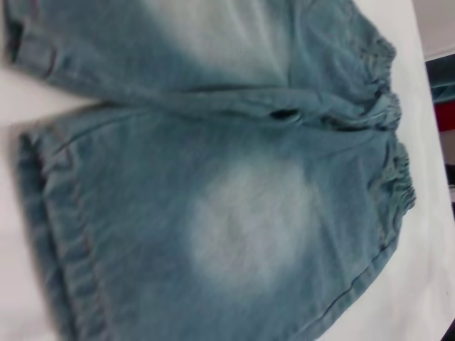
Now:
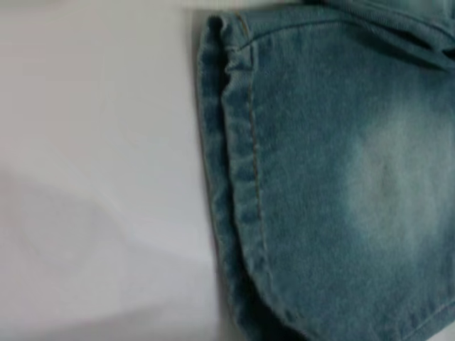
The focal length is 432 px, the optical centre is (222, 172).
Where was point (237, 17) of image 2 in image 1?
[48, 129]
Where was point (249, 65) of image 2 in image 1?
[66, 163]
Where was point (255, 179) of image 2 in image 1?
[88, 256]
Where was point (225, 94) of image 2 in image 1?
[45, 192]
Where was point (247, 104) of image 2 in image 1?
[72, 194]
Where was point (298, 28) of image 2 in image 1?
[121, 122]
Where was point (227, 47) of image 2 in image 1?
[40, 156]
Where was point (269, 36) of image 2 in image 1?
[89, 134]
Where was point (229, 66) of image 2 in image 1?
[45, 170]
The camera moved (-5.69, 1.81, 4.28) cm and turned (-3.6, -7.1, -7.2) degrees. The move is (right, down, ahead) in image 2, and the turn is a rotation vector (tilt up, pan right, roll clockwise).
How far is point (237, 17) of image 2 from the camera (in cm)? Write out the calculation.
Match in image 1: (48, 129)
Lens distortion: small
Corrected for the turn = (48, 129) rotated by (3.6, 7.1, 7.2) degrees = (114, 86)
Parallax in x = 114 - 237 = -123 px
Pixels from centre = 114 - 222 = -108 px
Depth = (focal length * move right - pixels from centre * move ahead) / parallax = (432 * (-5.69) - (-108) * 4.28) / (-123) = (-2458.08 - (-462.24)) / (-123) = -1995.84 / (-123) = 16.2 cm
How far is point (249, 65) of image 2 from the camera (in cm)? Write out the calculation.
Match in image 1: (66, 163)
Lens distortion: small
Corrected for the turn = (66, 163) rotated by (3.6, 7.1, 7.2) degrees = (127, 121)
Parallax in x = 127 - 249 = -122 px
Pixels from centre = 127 - 222 = -95 px
Depth = (focal length * move right - pixels from centre * move ahead) / parallax = (432 * (-5.69) - (-95) * 4.28) / (-122) = (-2458.08 - (-406.6)) / (-122) = -2051.48 / (-122) = 16.8 cm
